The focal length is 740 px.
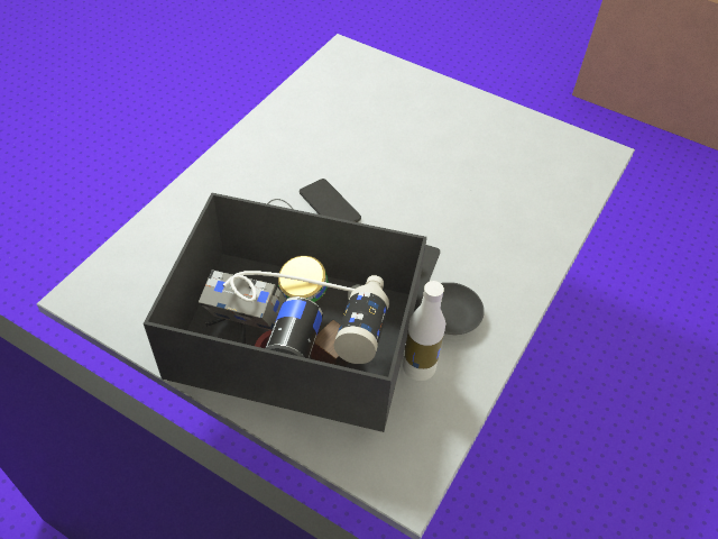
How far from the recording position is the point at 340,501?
181.8 centimetres

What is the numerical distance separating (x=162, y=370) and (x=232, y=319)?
0.149 m

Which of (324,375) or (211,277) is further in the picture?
(211,277)

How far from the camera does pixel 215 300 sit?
127.7 cm

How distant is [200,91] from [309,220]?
1.638 meters

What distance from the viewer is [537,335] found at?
2.147 metres

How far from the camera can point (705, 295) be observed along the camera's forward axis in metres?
2.261

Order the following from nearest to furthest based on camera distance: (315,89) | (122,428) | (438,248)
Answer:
(122,428)
(438,248)
(315,89)

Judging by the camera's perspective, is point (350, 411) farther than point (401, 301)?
No

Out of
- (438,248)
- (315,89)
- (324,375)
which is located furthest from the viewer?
(315,89)

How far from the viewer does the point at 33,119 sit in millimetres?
2651

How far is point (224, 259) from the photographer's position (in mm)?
1468

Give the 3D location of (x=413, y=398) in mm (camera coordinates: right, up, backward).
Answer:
(95, -224, -1295)

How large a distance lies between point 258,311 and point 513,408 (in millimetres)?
994

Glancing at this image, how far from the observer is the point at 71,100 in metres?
2.724

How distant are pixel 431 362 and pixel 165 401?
964 millimetres

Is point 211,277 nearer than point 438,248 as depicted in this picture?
Yes

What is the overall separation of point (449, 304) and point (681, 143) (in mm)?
1709

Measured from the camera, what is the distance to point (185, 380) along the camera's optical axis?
128.0cm

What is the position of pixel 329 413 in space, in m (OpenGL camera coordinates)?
(-0.050, -0.242, -1.247)

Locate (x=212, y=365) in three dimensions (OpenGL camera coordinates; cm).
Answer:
(-24.0, -15.7, -121.6)

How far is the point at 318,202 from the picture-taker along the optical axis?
5.144ft

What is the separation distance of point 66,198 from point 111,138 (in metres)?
0.305
